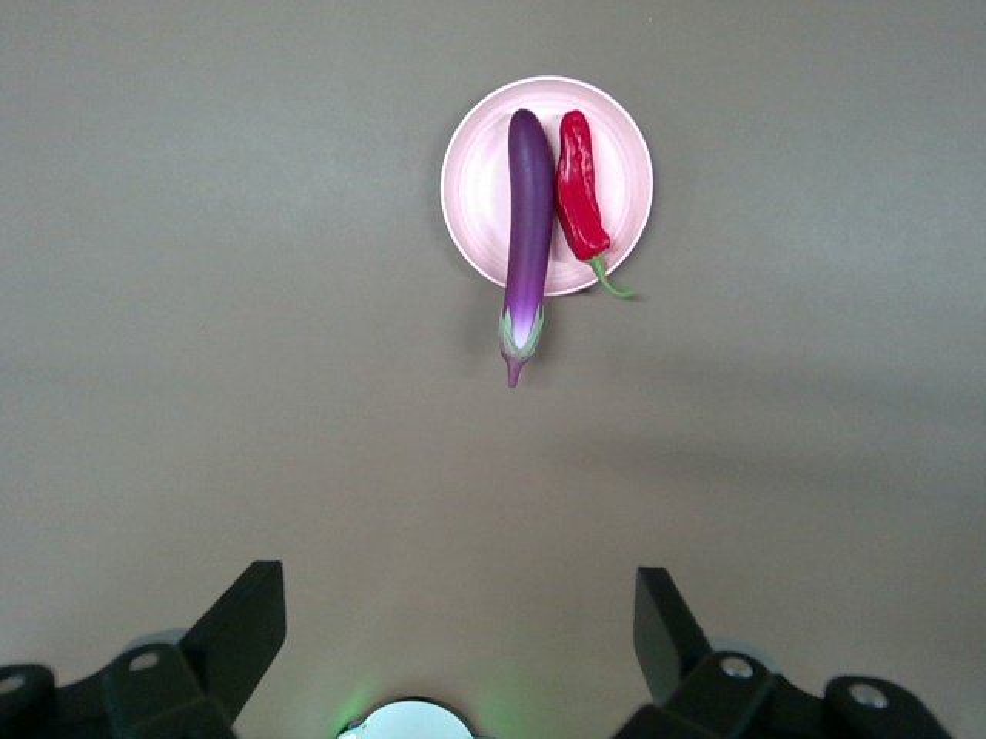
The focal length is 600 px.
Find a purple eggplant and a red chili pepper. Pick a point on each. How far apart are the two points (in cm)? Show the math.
Purple eggplant: pixel (529, 150), depth ≈ 53.2 cm
Red chili pepper: pixel (576, 200), depth ≈ 54.7 cm
Difference across the image ≈ 6.1 cm
Depth difference = 54.7 - 53.2 = 1.5 cm
Distance = √(difference across the image² + depth difference²) = √(6.1² + 1.5²) = 6.3 cm
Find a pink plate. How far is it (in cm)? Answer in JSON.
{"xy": [473, 168], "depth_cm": 57.3}
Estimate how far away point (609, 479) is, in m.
0.64
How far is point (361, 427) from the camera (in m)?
0.64
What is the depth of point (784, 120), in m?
0.56
